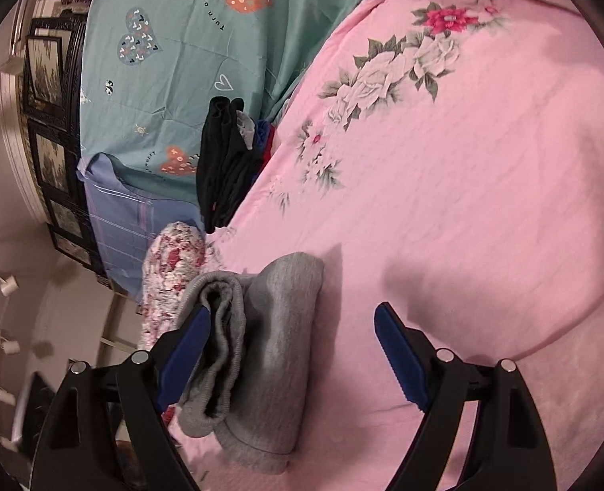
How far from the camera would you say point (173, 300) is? about 726 mm
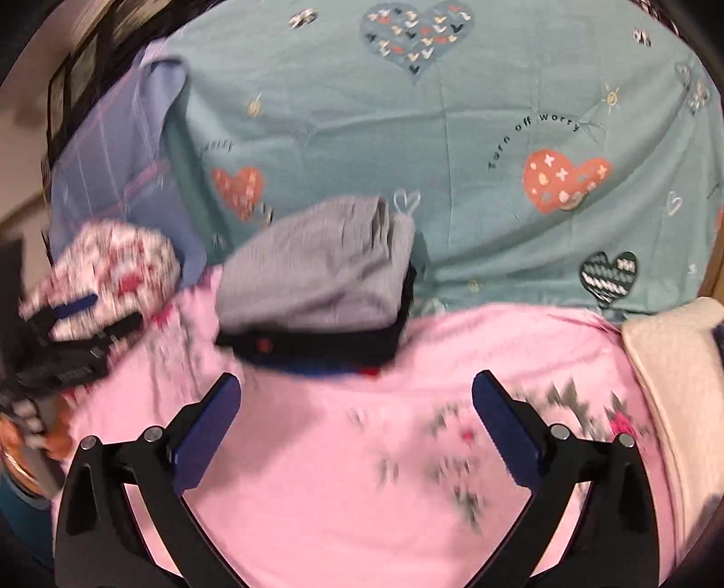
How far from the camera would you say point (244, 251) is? about 372 mm
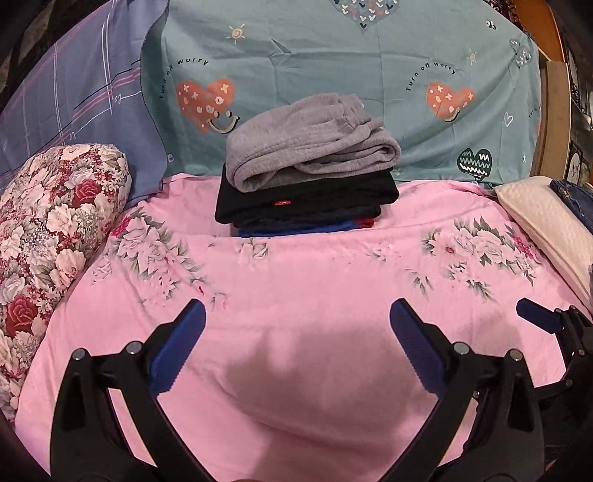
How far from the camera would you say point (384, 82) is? about 400 mm
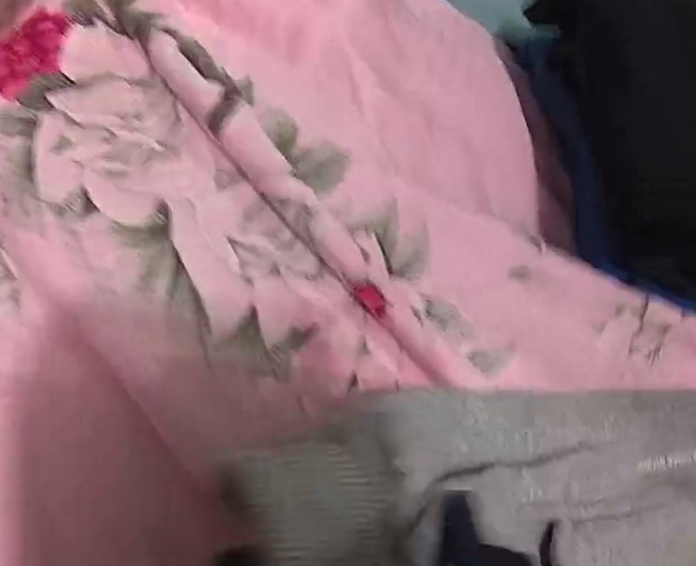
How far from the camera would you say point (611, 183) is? about 206 mm
